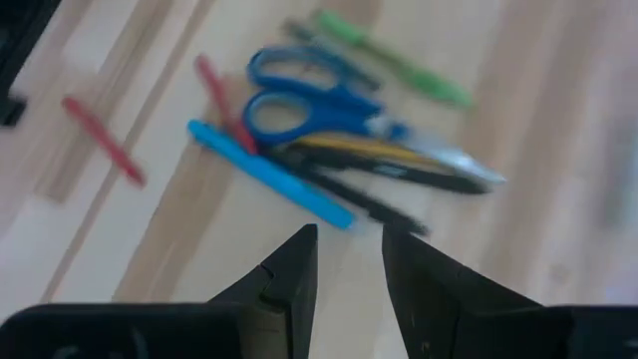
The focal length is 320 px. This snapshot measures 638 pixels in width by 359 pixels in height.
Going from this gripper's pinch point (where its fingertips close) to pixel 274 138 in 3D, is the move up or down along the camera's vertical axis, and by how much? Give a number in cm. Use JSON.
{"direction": "up", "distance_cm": 4.8}

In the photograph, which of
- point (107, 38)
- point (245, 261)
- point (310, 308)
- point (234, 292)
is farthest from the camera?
point (107, 38)

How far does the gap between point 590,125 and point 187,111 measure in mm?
299

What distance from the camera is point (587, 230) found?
0.747 feet

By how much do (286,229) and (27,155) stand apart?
195 mm

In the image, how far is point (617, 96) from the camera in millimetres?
242

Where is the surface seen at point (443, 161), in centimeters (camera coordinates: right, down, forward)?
(8.6, -1.5, 22.6)

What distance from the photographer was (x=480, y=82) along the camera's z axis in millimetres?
243

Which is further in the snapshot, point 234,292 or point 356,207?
point 356,207

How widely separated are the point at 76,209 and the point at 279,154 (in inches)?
5.84

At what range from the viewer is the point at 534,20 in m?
0.251

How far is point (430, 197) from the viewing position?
23.0cm

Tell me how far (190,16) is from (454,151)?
223 mm

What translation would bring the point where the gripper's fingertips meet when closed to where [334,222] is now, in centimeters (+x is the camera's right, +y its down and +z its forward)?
(0.0, 0.9, 11.1)

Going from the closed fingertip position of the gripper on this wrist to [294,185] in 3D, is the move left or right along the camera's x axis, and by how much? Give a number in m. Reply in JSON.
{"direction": "left", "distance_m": 0.027}

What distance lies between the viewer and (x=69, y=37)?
24.4 cm

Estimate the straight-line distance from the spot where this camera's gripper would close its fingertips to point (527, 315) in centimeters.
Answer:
6.9

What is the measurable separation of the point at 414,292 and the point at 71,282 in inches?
9.49

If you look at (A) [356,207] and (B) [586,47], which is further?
(B) [586,47]

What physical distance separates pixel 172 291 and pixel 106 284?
0.046m

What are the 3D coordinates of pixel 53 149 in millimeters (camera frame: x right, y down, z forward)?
(-192, -24, 232)

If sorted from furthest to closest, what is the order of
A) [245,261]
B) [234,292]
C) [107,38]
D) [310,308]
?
[107,38] → [245,261] → [310,308] → [234,292]

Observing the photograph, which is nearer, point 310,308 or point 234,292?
point 234,292

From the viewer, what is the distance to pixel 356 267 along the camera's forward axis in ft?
0.728

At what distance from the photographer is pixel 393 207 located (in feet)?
0.741

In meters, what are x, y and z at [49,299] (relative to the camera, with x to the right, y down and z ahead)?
(-0.182, 0.079, 0.217)

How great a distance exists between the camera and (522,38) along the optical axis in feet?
0.816
